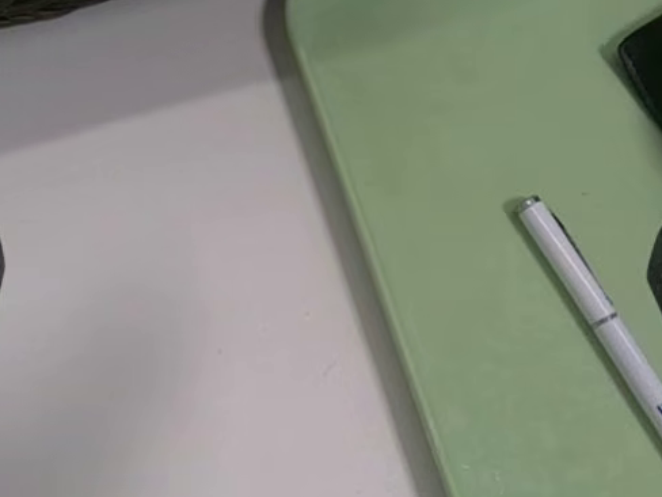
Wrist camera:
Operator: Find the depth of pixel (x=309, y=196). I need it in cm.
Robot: Somewhere near 30.4 cm.
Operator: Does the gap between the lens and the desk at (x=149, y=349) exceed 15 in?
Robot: nope
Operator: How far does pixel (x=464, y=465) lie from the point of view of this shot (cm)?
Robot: 27.8 cm or so.
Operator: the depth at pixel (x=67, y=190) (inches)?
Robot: 11.7 in or so.
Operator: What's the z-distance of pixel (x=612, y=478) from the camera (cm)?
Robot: Its depth is about 28.1 cm.
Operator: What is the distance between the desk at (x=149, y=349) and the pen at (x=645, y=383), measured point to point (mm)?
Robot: My estimate is 159 mm.
